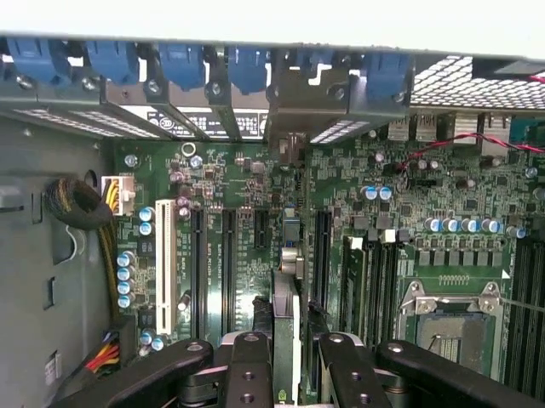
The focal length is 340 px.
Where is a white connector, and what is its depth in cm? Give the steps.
Position in the image: (166, 268)
Edge pixels: (166, 199), (166, 333)
Size in pixels = 333 - 199 = 134 px
Real size ≈ 8.6 cm
Depth = focal length * real size / size in pixels = 340 * 8.6 / 134 = 21.8 cm
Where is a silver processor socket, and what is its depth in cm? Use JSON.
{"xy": [451, 327], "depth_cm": 23.4}
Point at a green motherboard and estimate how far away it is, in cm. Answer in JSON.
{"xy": [246, 183], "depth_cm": 22.1}
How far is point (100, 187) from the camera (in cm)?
20.8
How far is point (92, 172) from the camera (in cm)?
20.3
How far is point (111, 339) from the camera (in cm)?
19.8
